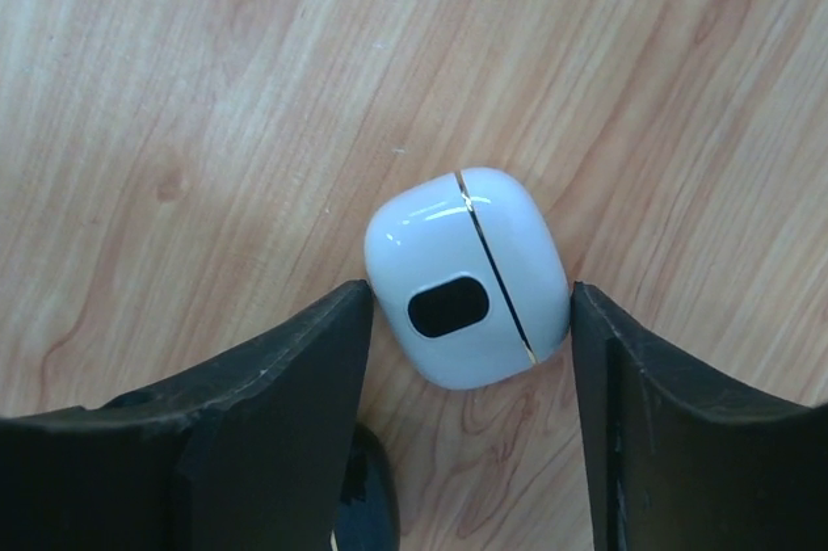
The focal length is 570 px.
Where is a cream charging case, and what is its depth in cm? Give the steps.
Position in the image: (462, 263)
Edges: (426, 182), (511, 374)
Apparent size = sqrt((511 - 426)**2 + (374 - 182)**2) = 210 px
Real size ~ 5.1 cm
Distance = focal length * real size / apparent size = 570 * 5.1 / 210 = 13.8 cm
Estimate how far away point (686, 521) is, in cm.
6.3
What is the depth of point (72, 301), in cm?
14.8
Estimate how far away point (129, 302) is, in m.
0.15
